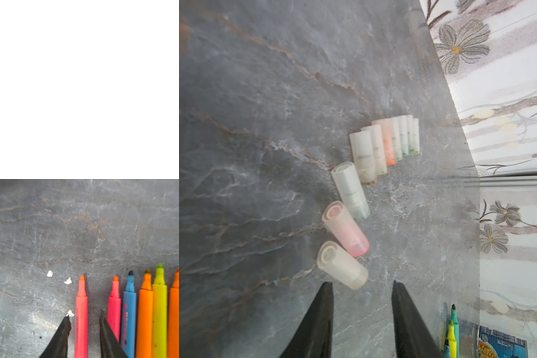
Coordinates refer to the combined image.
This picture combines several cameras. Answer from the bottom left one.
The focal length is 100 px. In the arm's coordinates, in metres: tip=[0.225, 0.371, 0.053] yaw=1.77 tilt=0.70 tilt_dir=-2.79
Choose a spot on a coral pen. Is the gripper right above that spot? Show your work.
Coral pen: at (81, 303)
Going straight down, the gripper lands at: (85, 315)
Error right in the picture: about -0.004 m
Error up in the picture: about 0.013 m
Picture right, in the arm's axes = (cos(yaw), sin(yaw)) = (cos(1.77), sin(1.77)) = (-0.198, 0.980)
Picture up, in the arm's axes = (-sin(yaw), cos(yaw)) = (-0.980, -0.198)
Move = error right * picture right + error up * picture up = -0.004 * (-0.198, 0.980) + 0.013 * (-0.980, -0.198) = (-0.012, -0.006) m
Target = tip + move = (0.225, 0.371) + (-0.012, -0.006) = (0.213, 0.365) m
Length of the move = sqrt((-0.012)^2 + (-0.006)^2) = 0.013 m
Lined up (within 0.02 m)? 0.013 < 0.02, so yes
